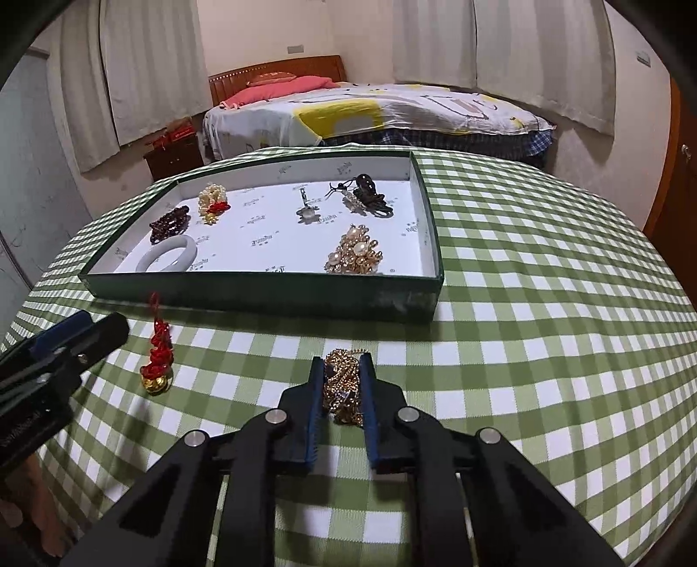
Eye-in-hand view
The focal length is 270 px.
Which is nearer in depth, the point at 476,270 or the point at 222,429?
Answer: the point at 222,429
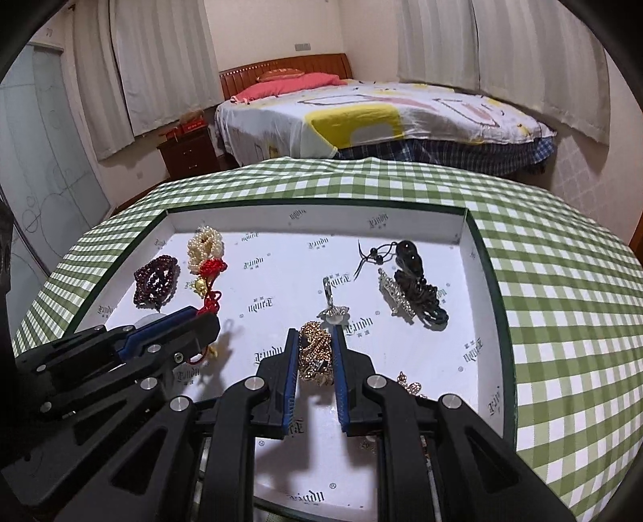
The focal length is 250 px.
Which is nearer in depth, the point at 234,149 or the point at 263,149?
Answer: the point at 263,149
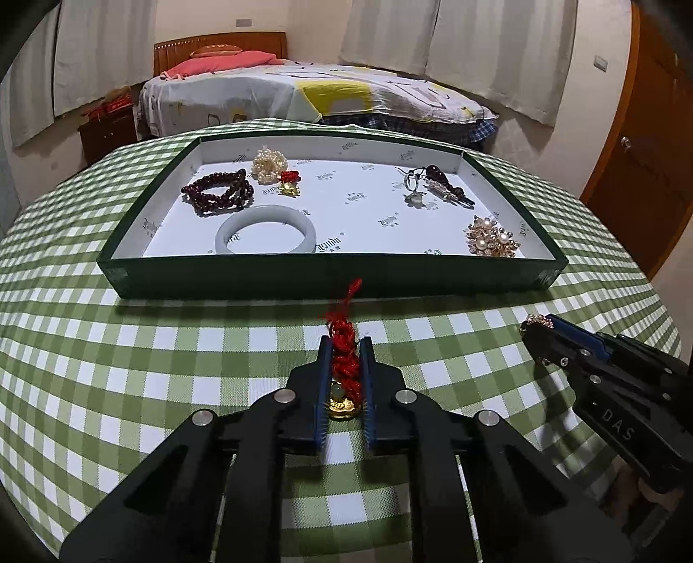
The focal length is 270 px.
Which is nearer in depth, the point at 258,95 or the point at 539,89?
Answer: the point at 258,95
